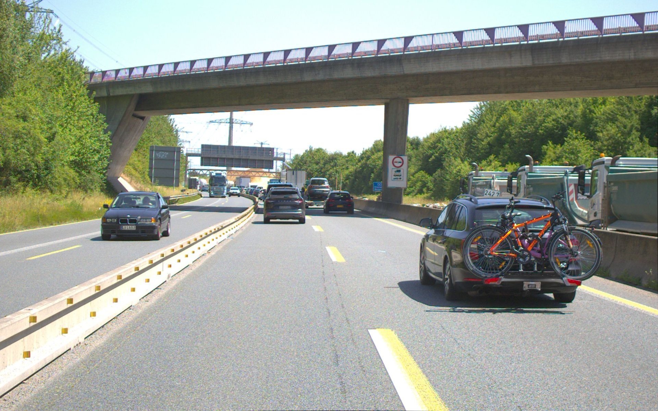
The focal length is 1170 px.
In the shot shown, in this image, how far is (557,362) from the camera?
34.2 ft

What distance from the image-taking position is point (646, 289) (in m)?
18.4

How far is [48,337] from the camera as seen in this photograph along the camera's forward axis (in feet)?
31.9

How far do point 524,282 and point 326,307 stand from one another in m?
2.76

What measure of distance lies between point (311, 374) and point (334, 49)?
65390mm

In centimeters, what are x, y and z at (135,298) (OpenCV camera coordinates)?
(-237, 120, 1453)

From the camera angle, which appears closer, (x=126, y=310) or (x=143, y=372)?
(x=143, y=372)

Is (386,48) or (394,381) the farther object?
(386,48)

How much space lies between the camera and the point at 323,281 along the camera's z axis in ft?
62.2

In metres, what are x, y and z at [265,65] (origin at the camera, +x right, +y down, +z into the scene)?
(-4.16, -9.13, 79.54)

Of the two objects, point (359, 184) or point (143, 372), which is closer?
point (143, 372)

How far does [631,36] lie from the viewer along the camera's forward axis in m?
55.0

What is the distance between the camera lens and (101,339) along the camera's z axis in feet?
37.7

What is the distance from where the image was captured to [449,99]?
75.4 metres

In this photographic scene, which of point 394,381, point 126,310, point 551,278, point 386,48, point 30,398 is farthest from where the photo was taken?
point 386,48

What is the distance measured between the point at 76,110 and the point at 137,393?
61469 mm

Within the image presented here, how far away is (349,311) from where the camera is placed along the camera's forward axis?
14645mm

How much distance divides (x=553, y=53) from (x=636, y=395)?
51.6 metres

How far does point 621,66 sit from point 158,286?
155ft

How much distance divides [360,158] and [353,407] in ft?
208

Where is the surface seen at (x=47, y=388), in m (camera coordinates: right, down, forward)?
(-2.08, 1.38, 8.72)

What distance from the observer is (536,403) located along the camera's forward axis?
844cm

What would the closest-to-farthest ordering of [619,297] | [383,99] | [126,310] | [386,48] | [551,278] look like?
1. [126,310]
2. [551,278]
3. [619,297]
4. [386,48]
5. [383,99]
